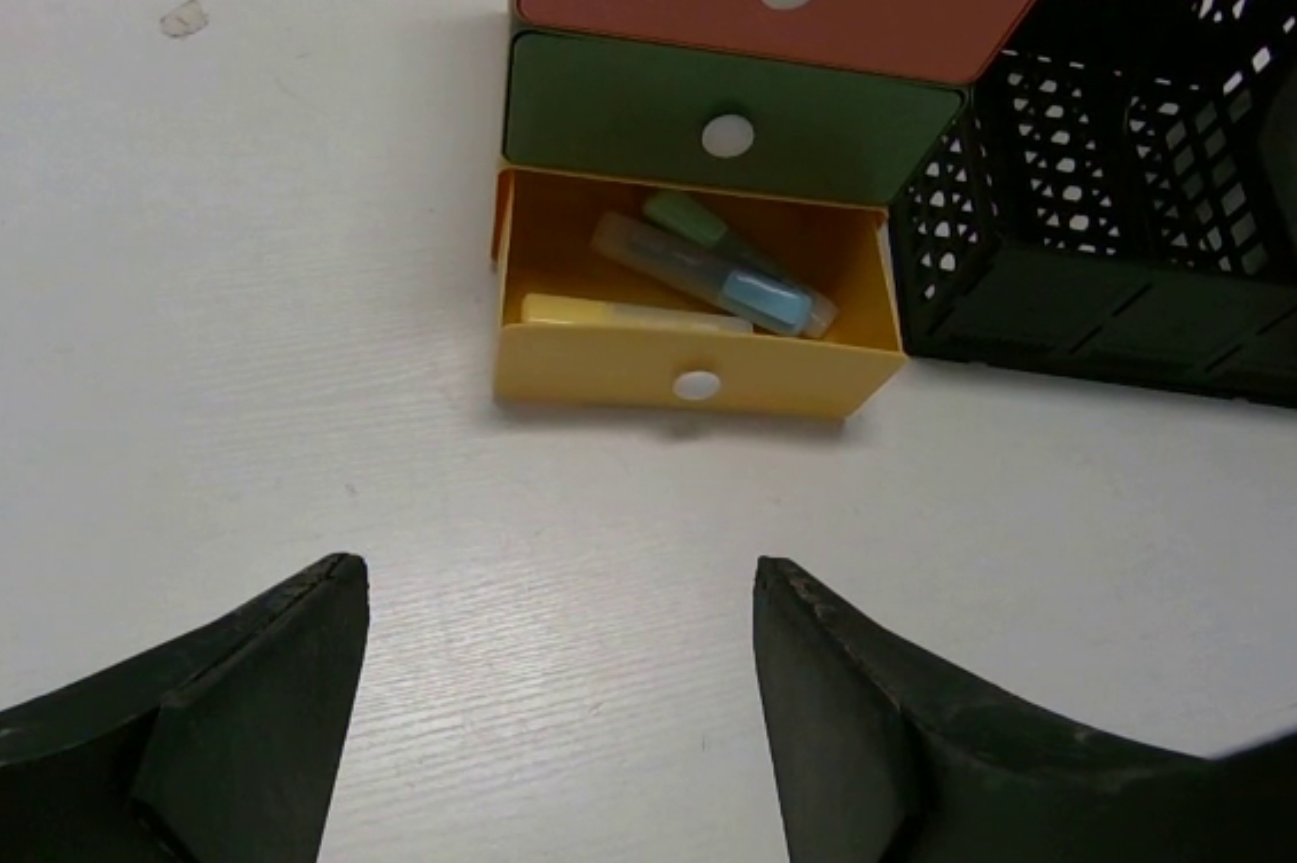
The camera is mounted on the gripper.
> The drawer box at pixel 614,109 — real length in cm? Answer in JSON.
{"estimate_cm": 18.3}
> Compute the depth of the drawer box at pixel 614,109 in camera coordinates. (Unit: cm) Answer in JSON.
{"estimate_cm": 36.9}
